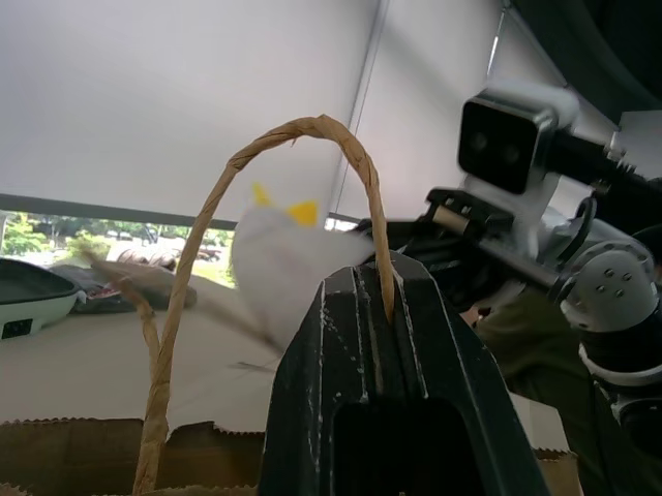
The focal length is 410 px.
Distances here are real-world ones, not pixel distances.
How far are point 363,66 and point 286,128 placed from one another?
1491mm

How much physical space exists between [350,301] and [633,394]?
1.022ft

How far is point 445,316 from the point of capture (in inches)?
2.65

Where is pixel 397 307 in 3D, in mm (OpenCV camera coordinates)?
(11, 10, 69)

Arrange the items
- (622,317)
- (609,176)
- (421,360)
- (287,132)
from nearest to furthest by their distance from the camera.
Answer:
(421,360) < (287,132) < (609,176) < (622,317)

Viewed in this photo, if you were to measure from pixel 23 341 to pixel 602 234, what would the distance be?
57.9 centimetres

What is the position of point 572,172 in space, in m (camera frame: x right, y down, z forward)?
(0.104, -0.032, 0.174)

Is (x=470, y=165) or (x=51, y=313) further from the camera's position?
(x=51, y=313)

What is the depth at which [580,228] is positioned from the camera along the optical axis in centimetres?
23.1

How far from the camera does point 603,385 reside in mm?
298

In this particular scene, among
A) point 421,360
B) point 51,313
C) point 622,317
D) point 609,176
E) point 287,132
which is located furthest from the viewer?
point 51,313

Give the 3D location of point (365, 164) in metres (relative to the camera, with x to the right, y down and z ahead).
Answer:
(0.007, -0.018, 0.089)

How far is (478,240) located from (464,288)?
2.4 centimetres

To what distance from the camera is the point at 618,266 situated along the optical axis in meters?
0.24

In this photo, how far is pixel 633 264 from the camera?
24.4cm

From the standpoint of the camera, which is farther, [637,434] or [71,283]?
[71,283]

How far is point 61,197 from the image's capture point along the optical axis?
783 mm

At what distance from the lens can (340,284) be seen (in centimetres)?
7.8

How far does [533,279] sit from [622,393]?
196 millimetres

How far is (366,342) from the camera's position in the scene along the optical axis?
2.51 inches

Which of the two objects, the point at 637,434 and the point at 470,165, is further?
the point at 637,434

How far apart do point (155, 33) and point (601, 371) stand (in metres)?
0.97

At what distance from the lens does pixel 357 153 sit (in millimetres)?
92
